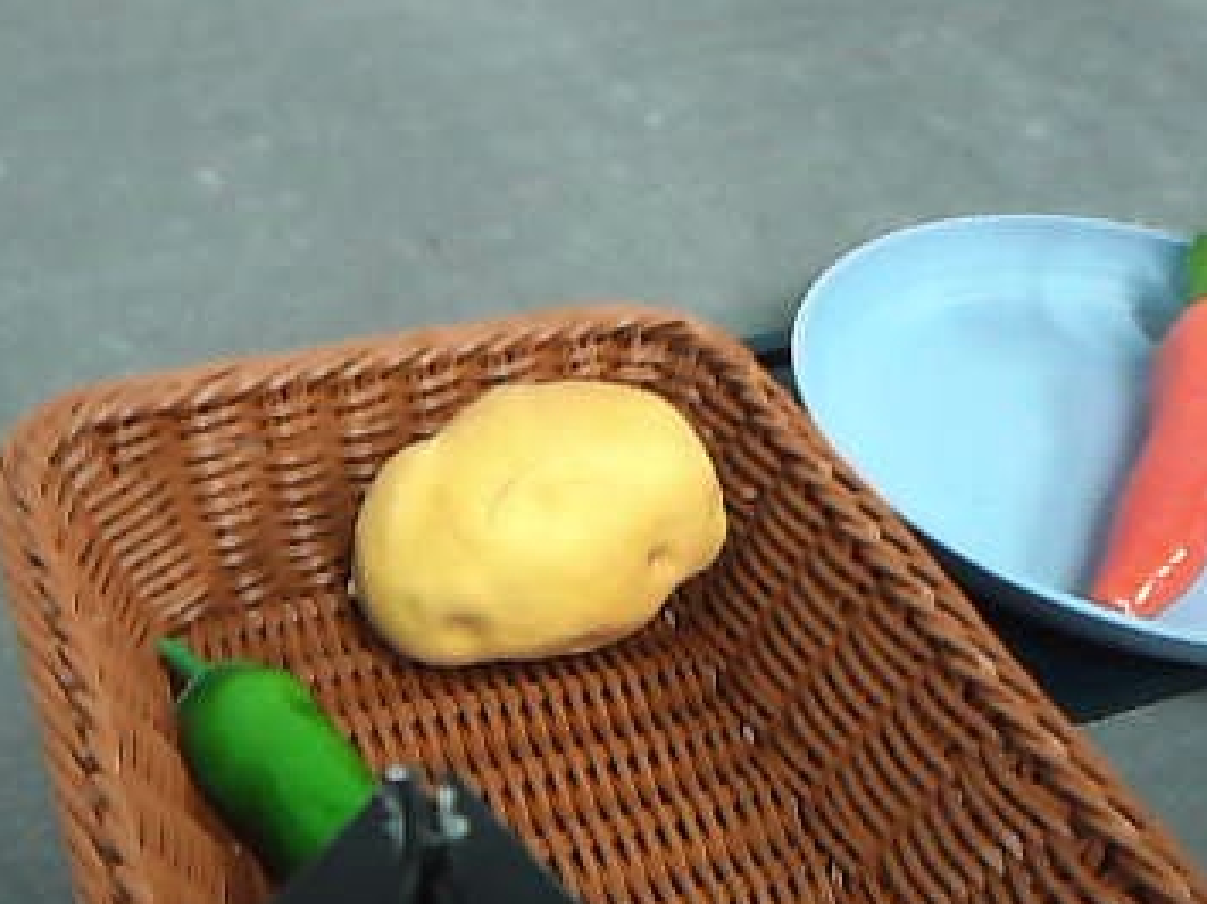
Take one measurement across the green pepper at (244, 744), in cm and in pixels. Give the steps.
Actual span ≈ 3.0 cm
Edges: (200, 781), (308, 692)
Apparent span = √((308 - 200)² + (781 - 692)²) = 140 px
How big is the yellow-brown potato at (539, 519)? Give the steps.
Actual span ≈ 8.7 cm
Edges: (357, 537), (720, 502)
Apparent span = √((720 - 357)² + (537 - 502)²) = 365 px
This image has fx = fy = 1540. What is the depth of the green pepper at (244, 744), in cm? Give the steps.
Distance = focal length · actual span / apparent span = 1540 · 3.0 / 140 = 33.0 cm
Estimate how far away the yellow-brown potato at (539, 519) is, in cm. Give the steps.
Distance = focal length · actual span / apparent span = 1540 · 8.7 / 365 = 36.7 cm
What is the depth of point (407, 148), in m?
0.594
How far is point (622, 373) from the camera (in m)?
0.411
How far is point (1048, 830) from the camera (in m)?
0.307
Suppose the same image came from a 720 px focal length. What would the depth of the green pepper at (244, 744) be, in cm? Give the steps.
Distance = focal length · actual span / apparent span = 720 · 3.0 / 140 = 15.4 cm
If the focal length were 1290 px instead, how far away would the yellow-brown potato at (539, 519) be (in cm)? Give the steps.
Distance = focal length · actual span / apparent span = 1290 · 8.7 / 365 = 30.7 cm
